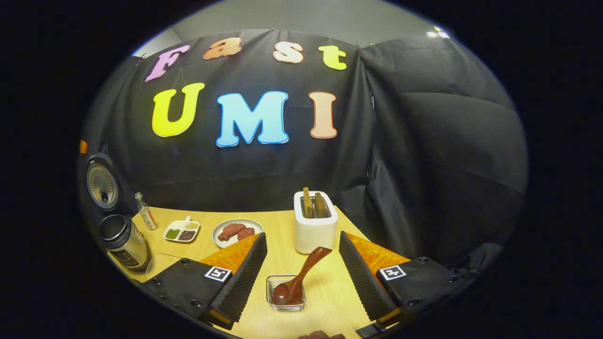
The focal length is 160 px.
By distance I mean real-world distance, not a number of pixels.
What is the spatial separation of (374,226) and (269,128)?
93.1cm

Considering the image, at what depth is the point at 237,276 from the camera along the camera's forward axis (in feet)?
0.205

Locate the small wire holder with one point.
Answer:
(285, 292)

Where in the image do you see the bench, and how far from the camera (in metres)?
(282,230), 0.576 metres

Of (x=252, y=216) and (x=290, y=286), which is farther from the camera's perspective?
(x=252, y=216)

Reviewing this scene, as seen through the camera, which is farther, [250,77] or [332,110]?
[332,110]

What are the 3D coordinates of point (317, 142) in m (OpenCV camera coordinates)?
(0.093, -0.204, 0.861)

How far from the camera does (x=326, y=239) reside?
411mm

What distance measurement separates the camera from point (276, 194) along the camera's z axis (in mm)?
830

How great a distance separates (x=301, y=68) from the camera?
735mm

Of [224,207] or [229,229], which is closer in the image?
[229,229]

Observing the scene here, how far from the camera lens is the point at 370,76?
0.836 meters

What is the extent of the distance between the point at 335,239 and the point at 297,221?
0.709 ft

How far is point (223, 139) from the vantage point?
67.8cm

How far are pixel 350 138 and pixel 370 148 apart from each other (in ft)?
0.584

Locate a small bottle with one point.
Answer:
(145,216)

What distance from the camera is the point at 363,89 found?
0.875m

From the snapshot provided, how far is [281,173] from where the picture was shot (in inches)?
32.24

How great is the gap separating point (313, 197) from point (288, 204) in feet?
1.231

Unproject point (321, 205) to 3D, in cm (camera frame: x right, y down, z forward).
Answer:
(5.6, 10.5, 43.0)
